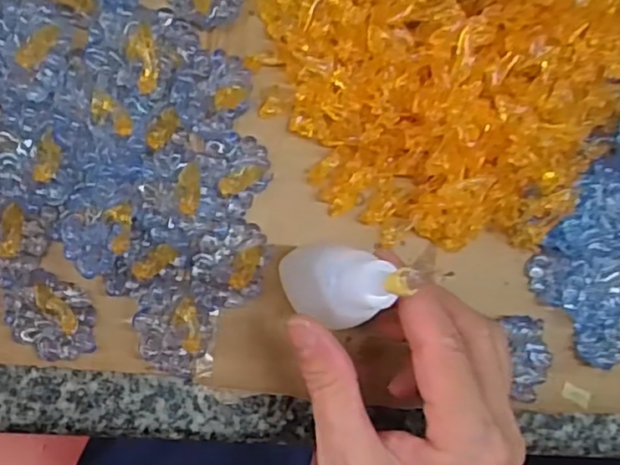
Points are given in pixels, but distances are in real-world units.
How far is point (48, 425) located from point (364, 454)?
4.94 inches

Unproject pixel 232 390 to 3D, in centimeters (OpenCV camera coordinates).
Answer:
(-3.3, 6.7, 26.1)

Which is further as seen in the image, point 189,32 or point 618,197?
point 618,197

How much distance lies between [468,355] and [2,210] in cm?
17.9

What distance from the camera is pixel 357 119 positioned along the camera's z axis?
0.274 metres

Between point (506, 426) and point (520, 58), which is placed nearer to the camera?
point (506, 426)

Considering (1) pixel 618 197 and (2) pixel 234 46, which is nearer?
(2) pixel 234 46

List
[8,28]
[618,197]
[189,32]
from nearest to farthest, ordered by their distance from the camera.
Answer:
[8,28] → [189,32] → [618,197]

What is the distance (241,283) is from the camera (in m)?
0.259

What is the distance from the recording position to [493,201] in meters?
0.290

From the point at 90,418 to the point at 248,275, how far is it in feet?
0.290

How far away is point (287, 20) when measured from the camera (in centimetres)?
27.4

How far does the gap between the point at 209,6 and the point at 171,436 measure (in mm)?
174

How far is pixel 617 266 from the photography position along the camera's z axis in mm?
312

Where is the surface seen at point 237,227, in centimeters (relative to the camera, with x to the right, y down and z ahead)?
(-3.1, -0.2, 25.9)

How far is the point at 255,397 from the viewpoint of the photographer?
0.267m

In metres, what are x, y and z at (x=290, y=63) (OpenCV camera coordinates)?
(-0.010, -0.067, 0.270)

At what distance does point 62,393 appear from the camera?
0.773 feet

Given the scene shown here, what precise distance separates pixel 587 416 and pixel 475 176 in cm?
13.8

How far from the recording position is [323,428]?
23.1 cm

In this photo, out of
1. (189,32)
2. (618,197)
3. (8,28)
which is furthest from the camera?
(618,197)

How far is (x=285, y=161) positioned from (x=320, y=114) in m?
0.023

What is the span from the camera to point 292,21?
0.274m
